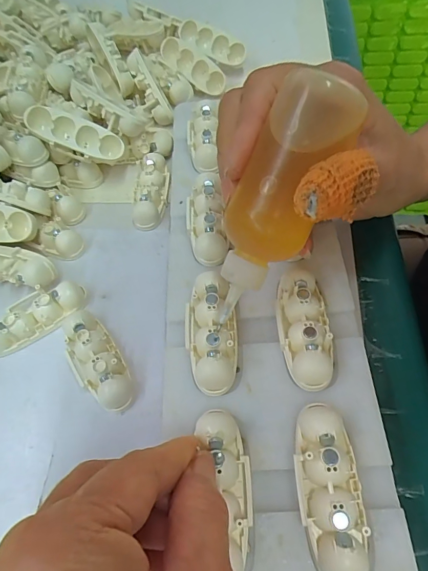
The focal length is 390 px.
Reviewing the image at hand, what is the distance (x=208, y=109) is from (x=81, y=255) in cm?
13.5

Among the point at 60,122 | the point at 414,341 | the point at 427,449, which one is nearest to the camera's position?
the point at 427,449

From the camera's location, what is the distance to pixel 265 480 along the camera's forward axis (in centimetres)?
16.6

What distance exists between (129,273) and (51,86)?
0.16 m

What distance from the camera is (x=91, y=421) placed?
0.20m

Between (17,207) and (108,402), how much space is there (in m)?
0.14

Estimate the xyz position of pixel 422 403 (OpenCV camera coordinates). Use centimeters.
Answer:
(10.5, 5.9, 19.6)

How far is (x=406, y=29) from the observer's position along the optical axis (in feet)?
2.99

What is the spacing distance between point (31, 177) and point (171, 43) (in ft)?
0.54

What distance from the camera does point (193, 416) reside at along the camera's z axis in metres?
0.18

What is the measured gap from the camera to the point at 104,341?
8.52 inches

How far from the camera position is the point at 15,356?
0.23m

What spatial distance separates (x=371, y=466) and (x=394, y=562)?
0.108 feet

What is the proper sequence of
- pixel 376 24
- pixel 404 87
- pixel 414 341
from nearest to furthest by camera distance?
pixel 414 341 → pixel 376 24 → pixel 404 87

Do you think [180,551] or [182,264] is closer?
[180,551]

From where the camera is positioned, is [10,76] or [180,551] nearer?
[180,551]

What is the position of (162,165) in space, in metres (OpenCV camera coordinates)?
(-0.038, -0.088, 0.284)

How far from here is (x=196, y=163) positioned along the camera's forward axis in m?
0.26

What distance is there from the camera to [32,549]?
3.36 inches

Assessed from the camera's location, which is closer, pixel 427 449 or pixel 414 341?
pixel 427 449

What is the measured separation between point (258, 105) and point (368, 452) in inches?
6.07

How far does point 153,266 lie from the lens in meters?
0.25

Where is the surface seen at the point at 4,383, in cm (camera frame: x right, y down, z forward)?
(-11.7, 5.5, 21.8)
